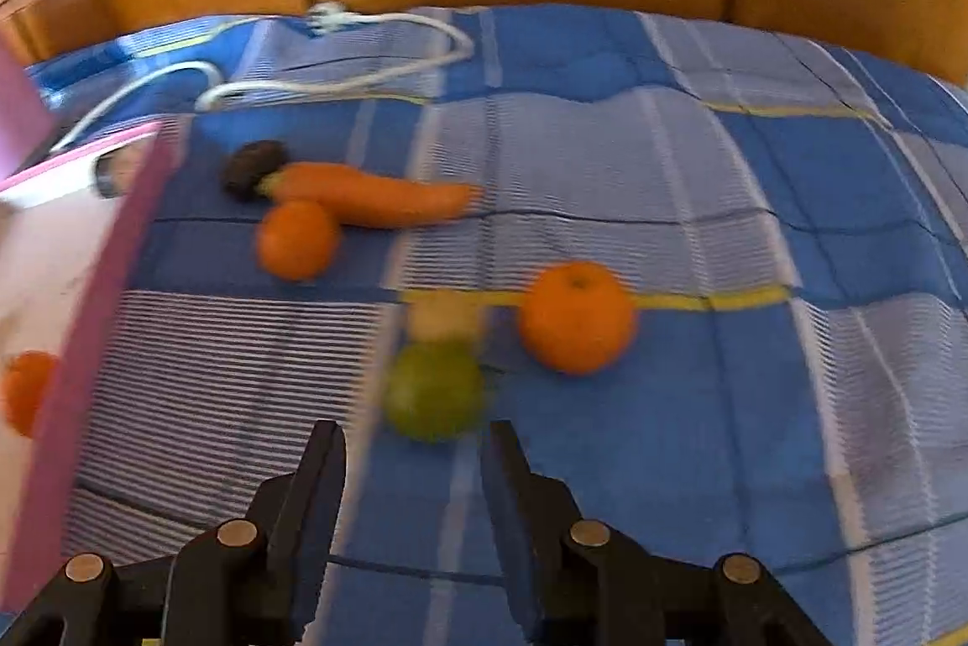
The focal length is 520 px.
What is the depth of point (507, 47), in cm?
33.8
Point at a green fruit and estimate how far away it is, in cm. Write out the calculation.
Position in the image: (434, 389)
Edge pixels: (382, 391), (484, 391)
Size in pixels = 484 − 382 = 102 px
Actual size ≈ 3.2 cm
Distance from the camera = focal length × actual size / size in pixels = 520 × 3.2 / 102 = 16.3 cm
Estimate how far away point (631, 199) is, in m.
0.227
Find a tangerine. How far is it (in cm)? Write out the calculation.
Position in the image: (298, 238)
Edge pixels: (278, 277), (315, 202)
Size in pixels = √((315 − 278)² + (277 − 202)²) = 84 px
Actual size ≈ 3.6 cm
Distance from the camera = focal length × actual size / size in pixels = 520 × 3.6 / 84 = 22.3 cm
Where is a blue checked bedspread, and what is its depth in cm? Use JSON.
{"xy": [800, 382], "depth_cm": 15.0}
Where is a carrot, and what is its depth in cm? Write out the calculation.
Position in the image: (377, 193)
Edge pixels: (366, 228), (374, 174)
Size in pixels = √((374 − 366)² + (228 − 174)²) = 55 px
Actual size ≈ 2.6 cm
Distance from the camera = focal length × actual size / size in pixels = 520 × 2.6 / 55 = 24.6 cm
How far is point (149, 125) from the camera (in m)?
0.296
